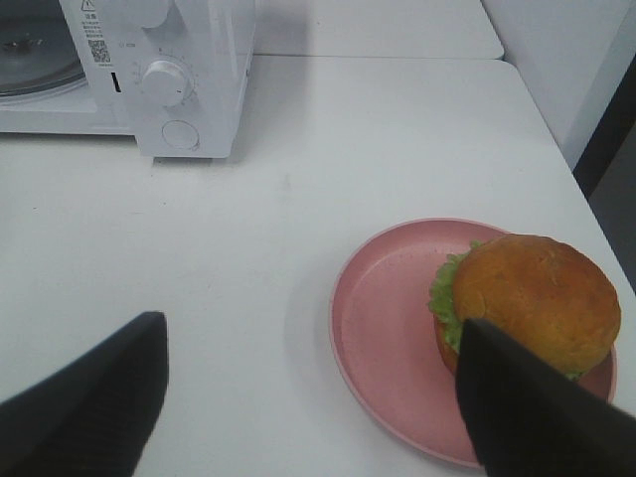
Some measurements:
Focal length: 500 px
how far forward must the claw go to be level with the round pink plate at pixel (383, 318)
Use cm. 24.6
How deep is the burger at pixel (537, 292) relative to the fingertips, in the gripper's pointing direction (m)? 0.174
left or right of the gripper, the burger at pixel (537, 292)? right
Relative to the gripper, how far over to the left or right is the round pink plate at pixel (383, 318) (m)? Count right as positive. 0.052
